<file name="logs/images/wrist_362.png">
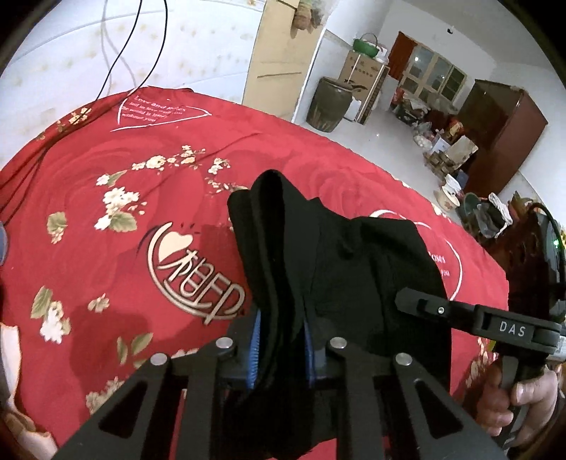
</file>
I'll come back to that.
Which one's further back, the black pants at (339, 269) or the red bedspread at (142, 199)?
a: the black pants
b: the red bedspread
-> b: the red bedspread
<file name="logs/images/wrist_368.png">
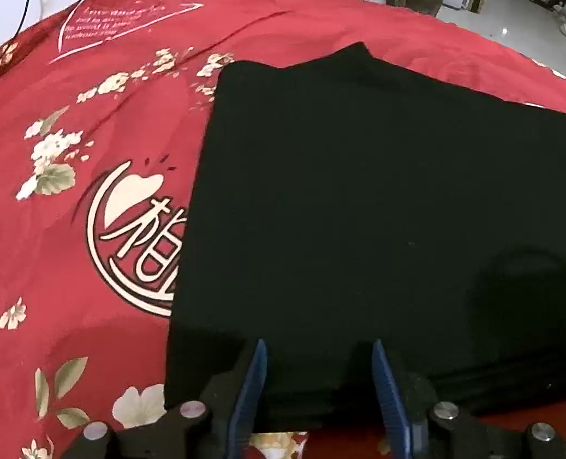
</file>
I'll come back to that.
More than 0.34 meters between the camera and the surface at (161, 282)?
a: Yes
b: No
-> b: No
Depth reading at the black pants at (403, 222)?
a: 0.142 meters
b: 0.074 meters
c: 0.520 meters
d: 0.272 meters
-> a: 0.142 meters
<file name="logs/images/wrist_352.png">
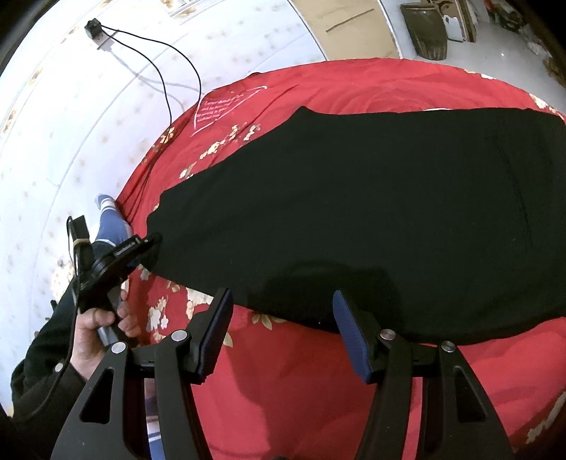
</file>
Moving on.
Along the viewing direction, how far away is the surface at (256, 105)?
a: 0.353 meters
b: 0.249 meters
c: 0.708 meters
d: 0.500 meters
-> a: 0.353 meters
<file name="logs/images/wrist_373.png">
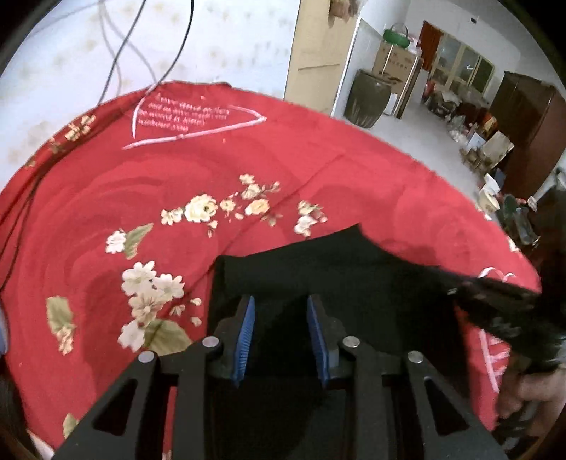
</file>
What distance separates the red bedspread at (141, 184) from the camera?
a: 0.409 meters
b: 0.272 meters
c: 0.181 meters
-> c: 0.181 meters
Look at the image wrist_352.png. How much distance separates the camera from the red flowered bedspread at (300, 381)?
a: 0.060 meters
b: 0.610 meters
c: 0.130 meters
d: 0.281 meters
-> c: 0.130 meters
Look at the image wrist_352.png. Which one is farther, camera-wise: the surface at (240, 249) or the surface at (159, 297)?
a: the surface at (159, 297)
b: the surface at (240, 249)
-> a: the surface at (159, 297)
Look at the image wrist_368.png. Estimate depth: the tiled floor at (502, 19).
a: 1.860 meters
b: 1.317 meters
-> a: 1.860 meters
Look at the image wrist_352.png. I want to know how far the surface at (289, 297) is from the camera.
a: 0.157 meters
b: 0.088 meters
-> a: 0.157 meters
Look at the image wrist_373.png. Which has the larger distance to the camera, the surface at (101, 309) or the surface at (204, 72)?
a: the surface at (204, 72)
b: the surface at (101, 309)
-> a: the surface at (204, 72)
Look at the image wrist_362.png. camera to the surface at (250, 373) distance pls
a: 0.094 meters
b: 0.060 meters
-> b: 0.060 meters
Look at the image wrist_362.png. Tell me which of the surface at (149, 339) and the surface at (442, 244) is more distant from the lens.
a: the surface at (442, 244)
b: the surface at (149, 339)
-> a: the surface at (442, 244)
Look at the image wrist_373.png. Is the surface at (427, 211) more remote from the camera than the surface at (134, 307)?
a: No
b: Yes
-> b: Yes
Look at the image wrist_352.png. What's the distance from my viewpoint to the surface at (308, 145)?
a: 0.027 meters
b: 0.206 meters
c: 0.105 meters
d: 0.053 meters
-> b: 0.206 meters
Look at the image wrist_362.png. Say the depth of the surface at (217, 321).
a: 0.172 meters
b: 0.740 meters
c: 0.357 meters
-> a: 0.172 meters
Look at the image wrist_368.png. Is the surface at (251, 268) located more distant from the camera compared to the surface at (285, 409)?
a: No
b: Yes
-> b: Yes
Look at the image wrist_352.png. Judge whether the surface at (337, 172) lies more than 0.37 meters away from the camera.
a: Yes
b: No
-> b: No
